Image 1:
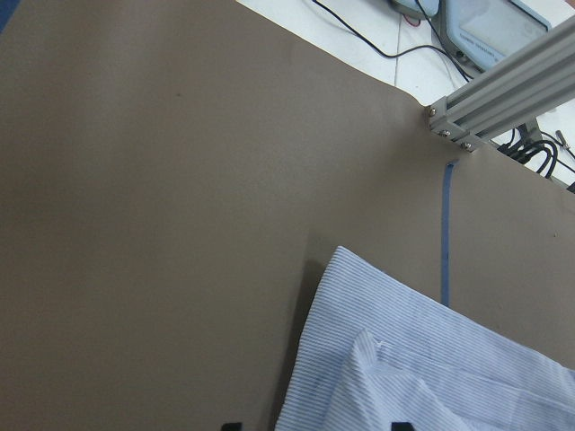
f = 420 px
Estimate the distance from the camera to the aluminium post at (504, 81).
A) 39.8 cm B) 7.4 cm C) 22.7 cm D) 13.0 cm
A

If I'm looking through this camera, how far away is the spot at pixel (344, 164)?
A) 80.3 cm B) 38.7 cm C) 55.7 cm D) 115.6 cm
B

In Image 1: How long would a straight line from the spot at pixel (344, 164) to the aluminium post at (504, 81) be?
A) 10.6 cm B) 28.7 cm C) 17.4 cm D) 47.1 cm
C

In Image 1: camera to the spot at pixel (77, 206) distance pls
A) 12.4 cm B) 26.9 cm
B

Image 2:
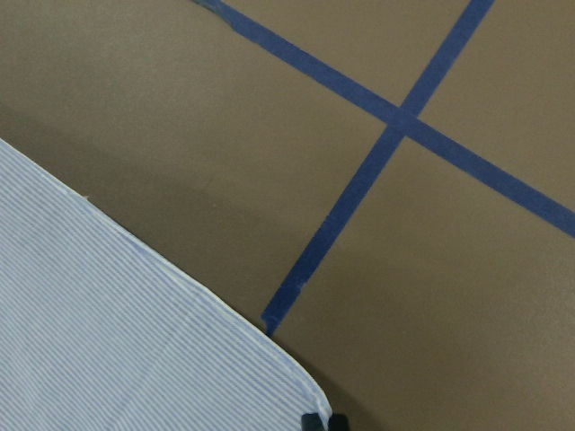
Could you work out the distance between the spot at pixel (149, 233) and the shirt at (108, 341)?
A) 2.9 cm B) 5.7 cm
B

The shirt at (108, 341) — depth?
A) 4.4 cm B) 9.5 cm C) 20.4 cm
C

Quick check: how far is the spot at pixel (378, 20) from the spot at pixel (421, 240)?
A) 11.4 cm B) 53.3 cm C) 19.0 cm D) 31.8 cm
A

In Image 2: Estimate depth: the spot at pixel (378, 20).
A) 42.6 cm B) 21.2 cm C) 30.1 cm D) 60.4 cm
B

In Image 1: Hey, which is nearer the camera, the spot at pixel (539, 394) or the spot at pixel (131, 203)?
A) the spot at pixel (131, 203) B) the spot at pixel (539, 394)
A

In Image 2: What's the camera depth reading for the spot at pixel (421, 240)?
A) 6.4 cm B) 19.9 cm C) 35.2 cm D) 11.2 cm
B

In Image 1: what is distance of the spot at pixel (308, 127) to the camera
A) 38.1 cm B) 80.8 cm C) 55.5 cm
A

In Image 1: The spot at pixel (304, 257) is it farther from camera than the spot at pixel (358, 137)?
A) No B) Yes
A

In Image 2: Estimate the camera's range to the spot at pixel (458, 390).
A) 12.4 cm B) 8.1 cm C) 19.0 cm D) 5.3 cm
C

